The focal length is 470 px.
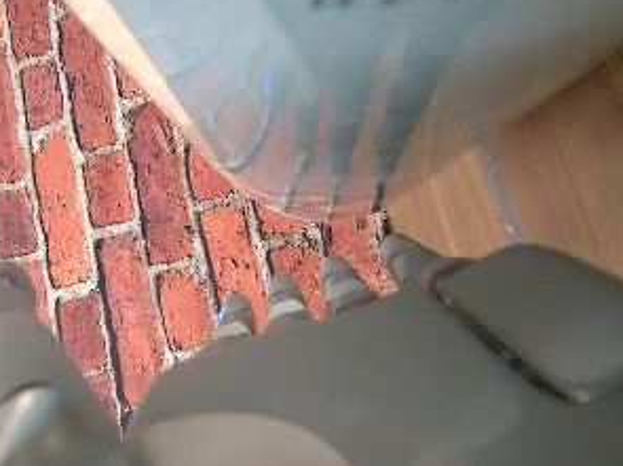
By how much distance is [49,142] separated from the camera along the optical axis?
0.553 meters

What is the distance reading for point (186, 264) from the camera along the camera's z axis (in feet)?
1.792

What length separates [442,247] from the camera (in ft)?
1.391

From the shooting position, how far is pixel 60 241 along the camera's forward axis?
0.543 metres

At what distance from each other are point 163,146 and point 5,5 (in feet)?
1.010

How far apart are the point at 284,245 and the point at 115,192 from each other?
0.716 feet

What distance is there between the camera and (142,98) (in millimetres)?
560

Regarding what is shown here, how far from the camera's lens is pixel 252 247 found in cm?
55.0

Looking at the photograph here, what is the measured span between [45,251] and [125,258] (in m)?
0.110

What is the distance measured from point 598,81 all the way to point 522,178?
76mm

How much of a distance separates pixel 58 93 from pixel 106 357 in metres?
0.321

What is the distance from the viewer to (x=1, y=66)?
56.0 centimetres

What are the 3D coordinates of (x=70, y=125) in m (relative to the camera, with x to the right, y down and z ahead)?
(-0.312, -0.129, 0.555)

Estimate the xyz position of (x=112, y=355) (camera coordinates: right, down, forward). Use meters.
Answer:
(-0.239, 0.137, 0.535)

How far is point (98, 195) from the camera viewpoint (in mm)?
549

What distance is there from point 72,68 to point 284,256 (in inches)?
14.09

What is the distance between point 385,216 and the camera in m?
0.561

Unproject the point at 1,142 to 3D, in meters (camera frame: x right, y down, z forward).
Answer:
(-0.413, -0.111, 0.552)
